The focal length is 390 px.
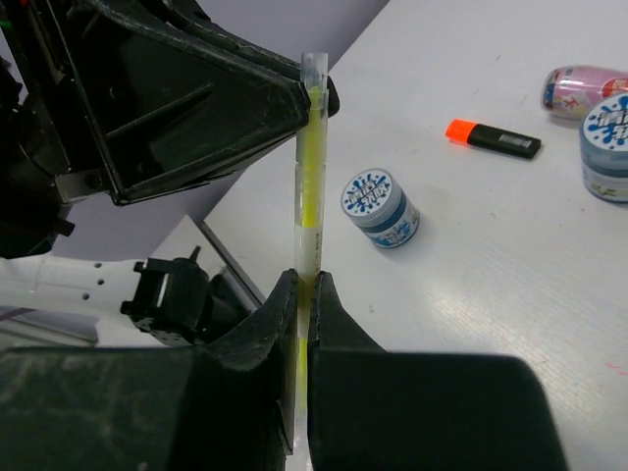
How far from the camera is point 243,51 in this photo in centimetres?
13.3

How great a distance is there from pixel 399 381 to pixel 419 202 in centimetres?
43.3

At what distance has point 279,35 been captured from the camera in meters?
0.673

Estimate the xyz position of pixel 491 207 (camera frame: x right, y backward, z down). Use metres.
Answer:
(0.174, -0.396, -0.026)

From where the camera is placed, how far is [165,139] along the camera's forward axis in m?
0.145

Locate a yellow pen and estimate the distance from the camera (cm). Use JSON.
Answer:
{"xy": [309, 195], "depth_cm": 12.8}

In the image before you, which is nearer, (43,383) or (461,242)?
(43,383)

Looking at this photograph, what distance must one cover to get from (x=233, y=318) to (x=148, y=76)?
0.374 m

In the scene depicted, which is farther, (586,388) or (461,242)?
(461,242)

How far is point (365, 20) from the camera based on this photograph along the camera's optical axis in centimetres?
75.4

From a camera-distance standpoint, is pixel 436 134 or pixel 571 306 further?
pixel 436 134

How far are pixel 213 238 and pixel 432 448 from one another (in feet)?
2.114

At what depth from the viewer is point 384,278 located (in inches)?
16.82

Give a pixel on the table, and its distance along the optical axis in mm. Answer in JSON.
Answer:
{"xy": [491, 255], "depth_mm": 372}

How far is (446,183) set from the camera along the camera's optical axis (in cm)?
44.1

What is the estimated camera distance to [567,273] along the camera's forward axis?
1.075ft

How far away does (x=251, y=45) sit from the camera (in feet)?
0.449

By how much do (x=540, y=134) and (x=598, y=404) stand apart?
0.867 feet

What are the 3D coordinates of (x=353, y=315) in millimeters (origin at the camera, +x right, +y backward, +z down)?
(34, -426, 91)
